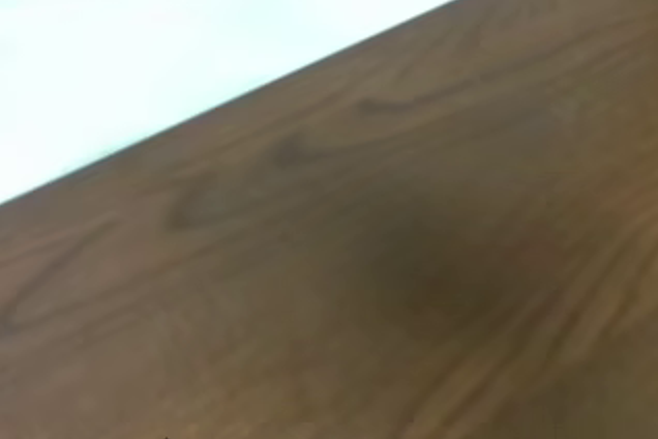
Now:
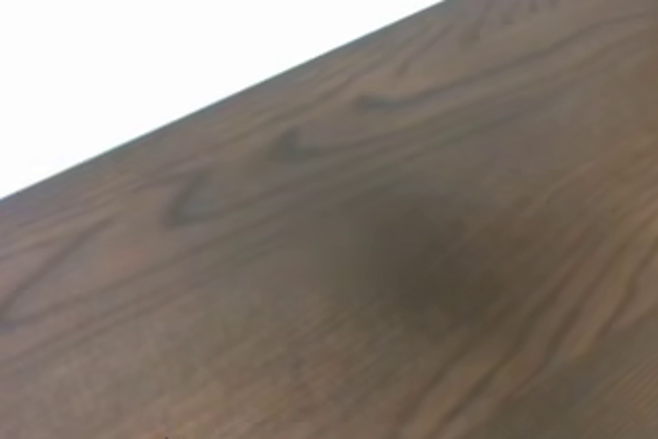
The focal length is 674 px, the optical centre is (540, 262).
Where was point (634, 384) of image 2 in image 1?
[634, 386]
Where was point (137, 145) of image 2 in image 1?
[139, 149]
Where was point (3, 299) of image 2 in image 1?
[6, 302]
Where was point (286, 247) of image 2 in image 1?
[288, 250]
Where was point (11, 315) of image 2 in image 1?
[14, 319]
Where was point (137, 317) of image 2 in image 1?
[139, 321]
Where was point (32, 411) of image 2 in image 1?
[34, 414]
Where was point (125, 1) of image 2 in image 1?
[127, 5]
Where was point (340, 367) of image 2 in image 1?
[341, 370]
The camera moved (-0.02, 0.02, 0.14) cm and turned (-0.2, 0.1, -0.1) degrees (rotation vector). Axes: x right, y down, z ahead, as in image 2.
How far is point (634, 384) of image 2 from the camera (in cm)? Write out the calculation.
Same point in image 1: (634, 386)
Lens distortion: small
Without the rotation = (634, 386) rotated by (0.2, -0.1, 0.1) degrees = (633, 384)
Shift in x = 633 - 634 = -1 px, too small to triangulate
Depth by eye ≈ 43.2 cm
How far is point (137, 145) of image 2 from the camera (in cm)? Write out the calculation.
Same point in image 1: (139, 149)
Lens distortion: small
Without the rotation = (139, 149) rotated by (0.2, -0.1, 0.1) degrees = (137, 146)
Shift in y = 146 - 145 = 1 px, too small to triangulate
Depth by eye ≈ 52.8 cm
